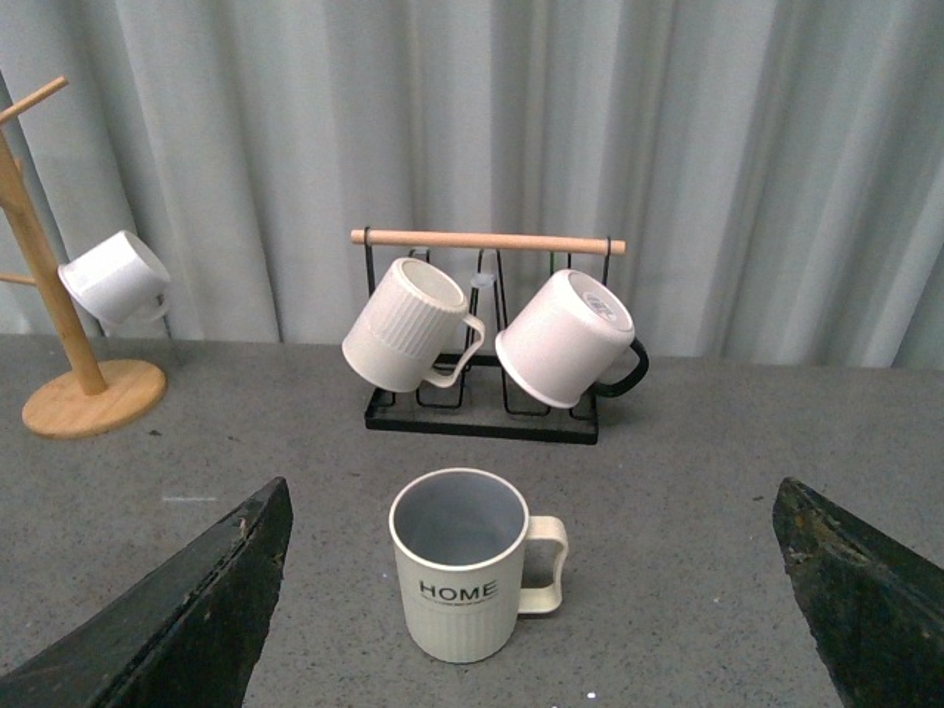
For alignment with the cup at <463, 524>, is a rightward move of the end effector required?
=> No.
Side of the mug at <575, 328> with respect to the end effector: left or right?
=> Right.
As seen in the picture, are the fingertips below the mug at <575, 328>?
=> Yes.
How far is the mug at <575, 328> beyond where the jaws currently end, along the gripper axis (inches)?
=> 13.5 in.
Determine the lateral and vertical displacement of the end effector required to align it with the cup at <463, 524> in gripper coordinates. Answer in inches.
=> 0.6 in to the left, then 9.2 in down.
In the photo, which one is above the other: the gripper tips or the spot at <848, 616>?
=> The gripper tips.
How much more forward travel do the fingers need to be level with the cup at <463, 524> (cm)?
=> 22.0 cm.
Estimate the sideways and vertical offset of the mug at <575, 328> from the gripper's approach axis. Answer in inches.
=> 2.8 in to the right, then 5.6 in down.
